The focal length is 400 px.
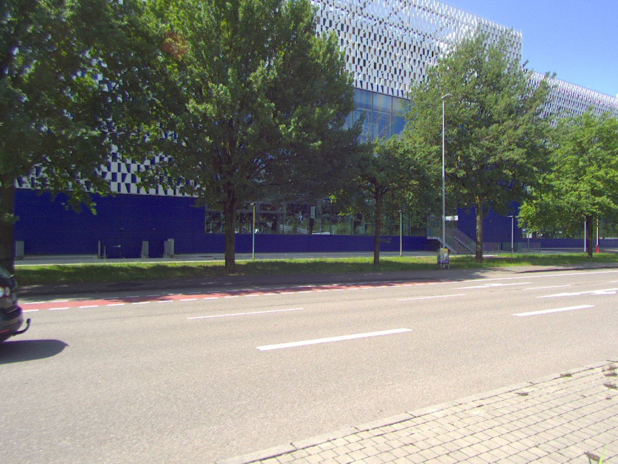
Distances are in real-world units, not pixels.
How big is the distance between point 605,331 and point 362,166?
1758cm

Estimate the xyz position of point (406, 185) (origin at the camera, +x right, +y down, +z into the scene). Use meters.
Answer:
(7.37, -3.39, 30.71)

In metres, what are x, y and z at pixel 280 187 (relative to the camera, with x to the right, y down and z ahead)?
(-1.71, -2.50, 23.65)

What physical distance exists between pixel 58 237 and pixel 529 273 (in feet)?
103

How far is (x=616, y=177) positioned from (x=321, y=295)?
34.6 m

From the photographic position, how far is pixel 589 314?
8.40m

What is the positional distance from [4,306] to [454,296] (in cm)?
1060

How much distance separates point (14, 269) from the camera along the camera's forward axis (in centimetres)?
578

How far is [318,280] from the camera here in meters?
18.2

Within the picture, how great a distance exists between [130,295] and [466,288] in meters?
11.2

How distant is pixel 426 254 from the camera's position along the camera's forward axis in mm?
36747

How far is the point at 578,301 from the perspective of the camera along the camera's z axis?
10377 millimetres

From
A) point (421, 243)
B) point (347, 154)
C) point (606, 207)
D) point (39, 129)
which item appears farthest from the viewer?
point (421, 243)

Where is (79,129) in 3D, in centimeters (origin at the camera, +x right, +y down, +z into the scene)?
(-776, -334, 1367)

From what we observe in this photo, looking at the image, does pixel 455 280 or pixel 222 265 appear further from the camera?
pixel 222 265

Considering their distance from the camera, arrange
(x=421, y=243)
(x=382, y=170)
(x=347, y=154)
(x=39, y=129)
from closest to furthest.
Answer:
(x=39, y=129)
(x=347, y=154)
(x=382, y=170)
(x=421, y=243)

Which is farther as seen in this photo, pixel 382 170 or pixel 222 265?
pixel 382 170

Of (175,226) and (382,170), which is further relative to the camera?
(175,226)

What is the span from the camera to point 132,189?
107ft

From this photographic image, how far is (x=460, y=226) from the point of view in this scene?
50.9m

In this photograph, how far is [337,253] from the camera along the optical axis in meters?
35.1

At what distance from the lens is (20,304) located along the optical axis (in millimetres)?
5638

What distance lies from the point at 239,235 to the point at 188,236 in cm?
457
